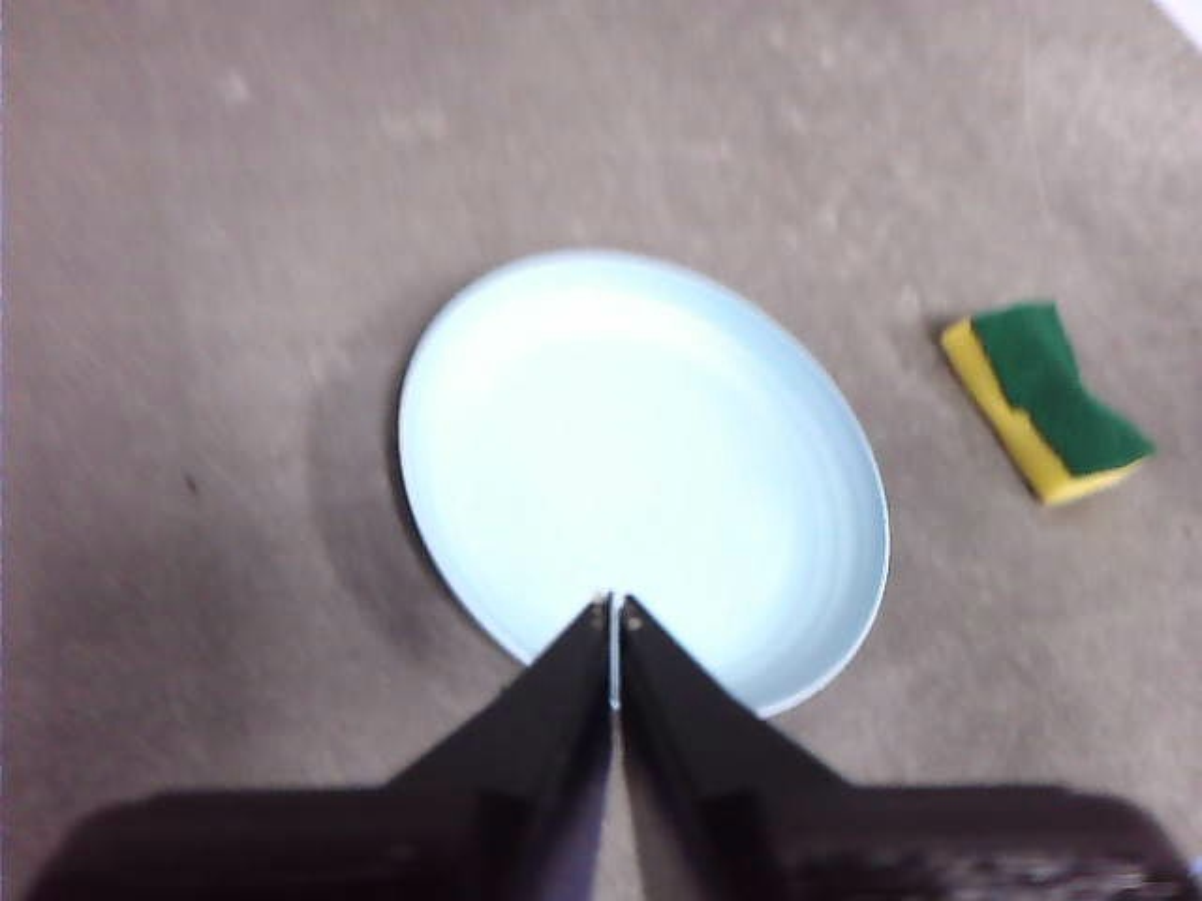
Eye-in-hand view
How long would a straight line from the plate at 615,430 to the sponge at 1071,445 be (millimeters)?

Approx. 230 millimeters.

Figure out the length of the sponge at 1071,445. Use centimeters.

Approx. 10.3 centimeters.

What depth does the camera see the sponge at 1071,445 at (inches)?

Approx. 16.3 inches.

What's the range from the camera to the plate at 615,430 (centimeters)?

Approx. 34.9 centimeters.

